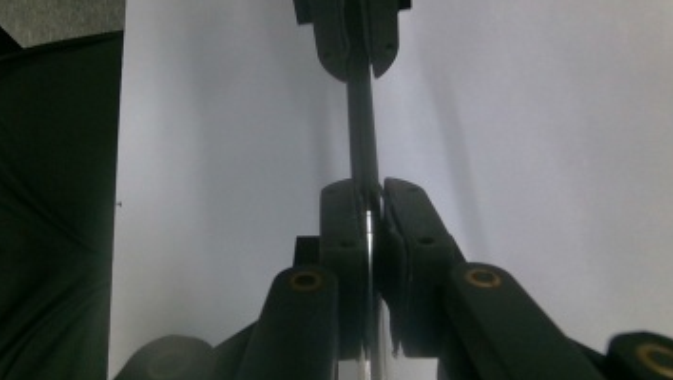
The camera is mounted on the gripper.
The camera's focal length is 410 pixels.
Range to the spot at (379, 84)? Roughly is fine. Roughly 19 cm.
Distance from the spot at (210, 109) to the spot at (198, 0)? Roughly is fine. The distance is about 6 cm.
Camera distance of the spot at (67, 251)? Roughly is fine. About 28 cm from the camera.
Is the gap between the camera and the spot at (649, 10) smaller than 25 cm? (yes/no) yes
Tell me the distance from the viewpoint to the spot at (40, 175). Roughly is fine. Roughly 29 cm.
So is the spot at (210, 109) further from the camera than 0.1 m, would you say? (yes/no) yes
